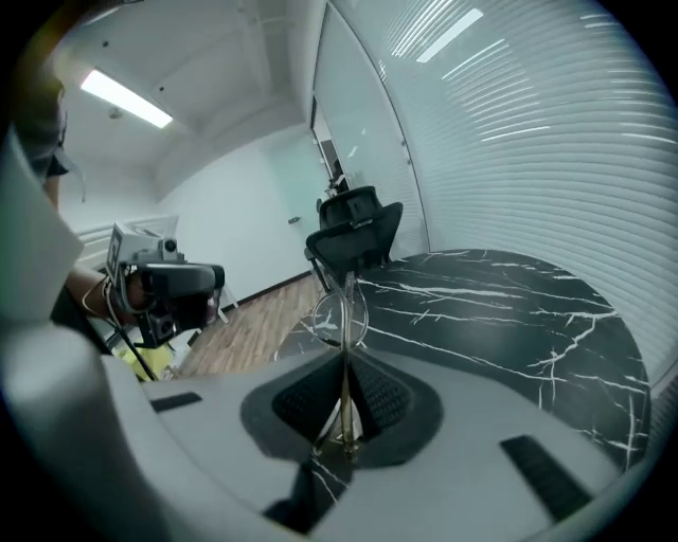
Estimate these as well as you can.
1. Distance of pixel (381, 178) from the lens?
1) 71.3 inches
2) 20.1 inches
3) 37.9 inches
3)
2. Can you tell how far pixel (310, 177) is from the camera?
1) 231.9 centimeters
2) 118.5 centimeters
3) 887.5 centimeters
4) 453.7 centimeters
1)
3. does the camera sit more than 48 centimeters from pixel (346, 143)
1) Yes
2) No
1)
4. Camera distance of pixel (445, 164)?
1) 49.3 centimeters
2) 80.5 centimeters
1)
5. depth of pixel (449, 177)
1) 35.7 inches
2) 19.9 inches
2)
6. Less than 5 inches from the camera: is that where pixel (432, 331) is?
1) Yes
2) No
2)
